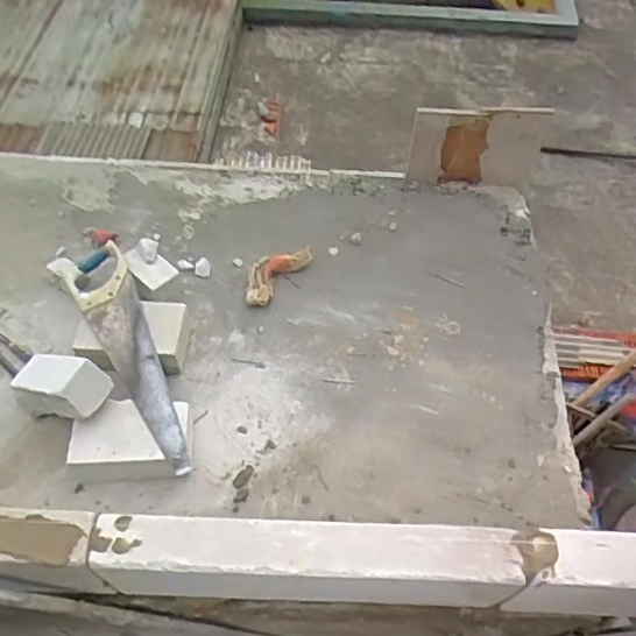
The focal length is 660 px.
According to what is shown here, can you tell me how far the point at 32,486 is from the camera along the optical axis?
46.66 inches

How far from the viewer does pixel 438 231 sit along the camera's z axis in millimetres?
1520

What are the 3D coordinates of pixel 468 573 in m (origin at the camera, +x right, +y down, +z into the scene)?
(0.205, 0.347, 0.900)

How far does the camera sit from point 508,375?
133.8 cm

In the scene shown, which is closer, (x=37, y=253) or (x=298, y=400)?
(x=298, y=400)

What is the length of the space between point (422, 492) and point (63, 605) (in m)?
0.618

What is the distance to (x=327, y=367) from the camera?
1318 millimetres

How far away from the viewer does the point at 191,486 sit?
1.186m

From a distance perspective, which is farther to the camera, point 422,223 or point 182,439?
point 422,223

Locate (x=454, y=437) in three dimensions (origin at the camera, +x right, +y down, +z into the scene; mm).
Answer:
(258, 225, 1247)

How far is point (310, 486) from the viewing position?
1185mm

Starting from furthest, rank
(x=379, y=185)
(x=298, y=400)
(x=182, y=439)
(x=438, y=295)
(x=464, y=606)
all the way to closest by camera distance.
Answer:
(x=379, y=185) > (x=438, y=295) > (x=298, y=400) > (x=182, y=439) > (x=464, y=606)

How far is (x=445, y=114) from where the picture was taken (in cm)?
143.9

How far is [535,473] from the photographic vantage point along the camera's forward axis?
120.0cm

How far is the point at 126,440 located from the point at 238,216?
2.032 feet

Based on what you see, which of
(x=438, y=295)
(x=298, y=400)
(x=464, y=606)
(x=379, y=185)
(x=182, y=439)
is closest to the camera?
(x=464, y=606)

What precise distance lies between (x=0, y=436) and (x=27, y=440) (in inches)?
2.13

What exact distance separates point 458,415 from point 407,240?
17.13 inches

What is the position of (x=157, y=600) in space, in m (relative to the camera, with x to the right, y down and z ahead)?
(-0.266, 0.469, 1.100)

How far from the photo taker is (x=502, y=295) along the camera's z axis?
144.6cm

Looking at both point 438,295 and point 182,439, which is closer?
point 182,439

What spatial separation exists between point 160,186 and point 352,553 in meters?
1.036

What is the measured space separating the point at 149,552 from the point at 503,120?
115.6 centimetres
